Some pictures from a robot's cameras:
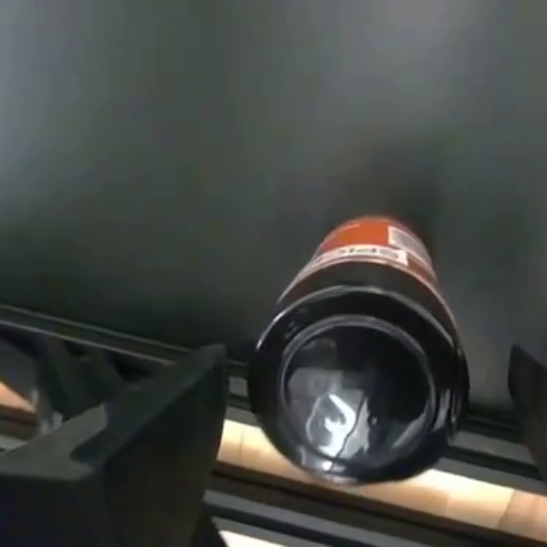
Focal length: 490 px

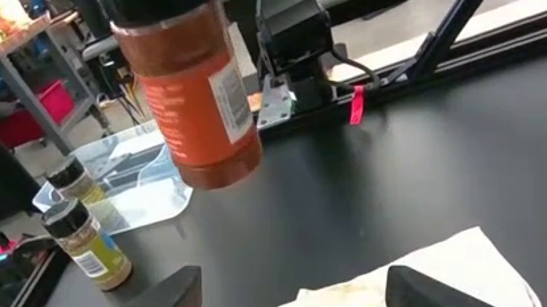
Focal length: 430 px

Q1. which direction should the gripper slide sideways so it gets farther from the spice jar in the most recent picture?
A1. right

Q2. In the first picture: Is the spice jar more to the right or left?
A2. right

